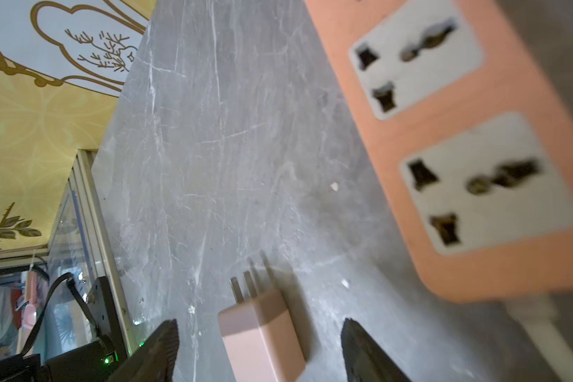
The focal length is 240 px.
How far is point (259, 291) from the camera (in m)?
0.16
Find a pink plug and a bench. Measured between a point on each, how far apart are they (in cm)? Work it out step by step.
Pink plug: pixel (260, 346), depth: about 12.9 cm
Bench: pixel (221, 133), depth: about 18.7 cm
Difference in the image plane: about 12.7 cm
Depth difference = 18.7 - 12.9 = 5.8 cm
Total distance = sqrt(difference in the image plane^2 + depth difference^2) = sqrt(12.7^2 + 5.8^2) = 14.0 cm
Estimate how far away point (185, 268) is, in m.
0.21
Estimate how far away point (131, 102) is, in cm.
28.9
